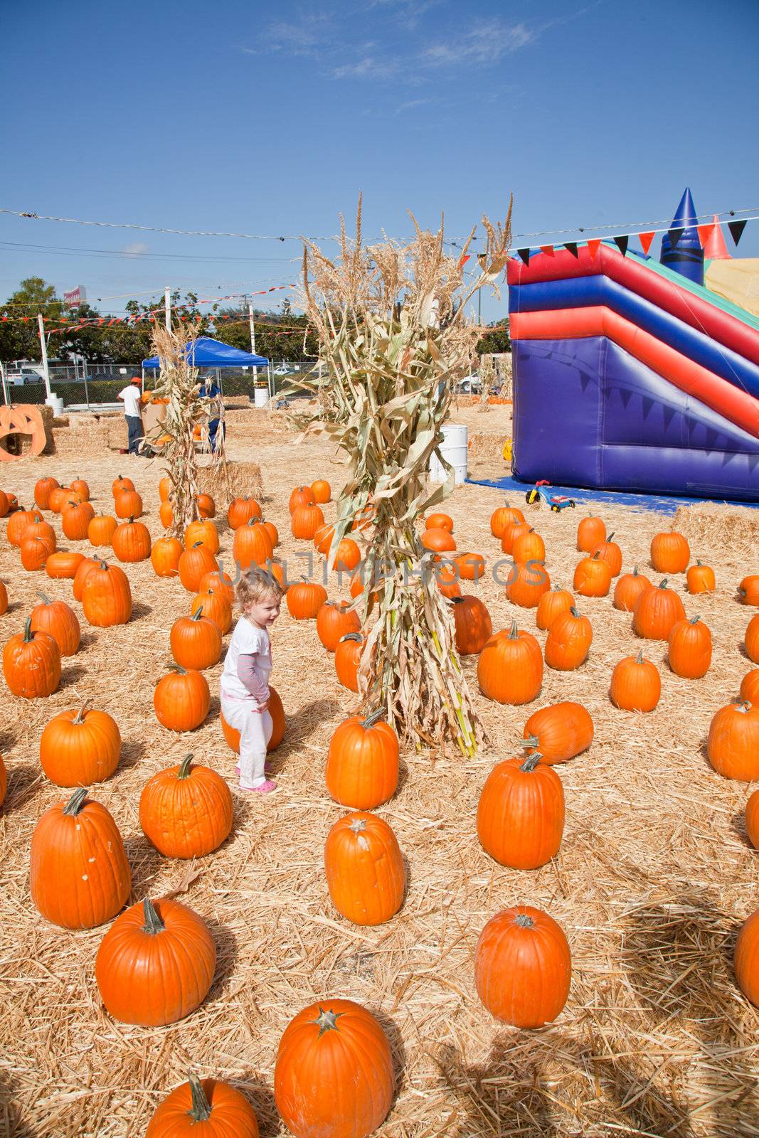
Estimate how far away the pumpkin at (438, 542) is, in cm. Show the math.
Endpoints: (420, 540), (455, 540)
Actual size ≈ 35.6 cm
Size in pixels = 455 − 420 = 35 px
Focal length ≈ 710 px
Depth = focal length × actual size / size in pixels = 710 × 35.6 / 35 = 722.2 cm
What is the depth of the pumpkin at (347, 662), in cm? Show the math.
Endpoints: (359, 632), (351, 691)
Actual size ≈ 39.7 cm
Size in pixels = √((359 − 351)² + (691 − 632)²) = 60 px
Depth = focal length × actual size / size in pixels = 710 × 39.7 / 60 = 469.8 cm
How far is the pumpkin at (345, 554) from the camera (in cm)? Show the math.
Endpoints: (346, 537), (346, 570)
Actual size ≈ 32.6 cm
Size in pixels = 570 − 537 = 33 px
Depth = focal length × actual size / size in pixels = 710 × 32.6 / 33 = 701.4 cm
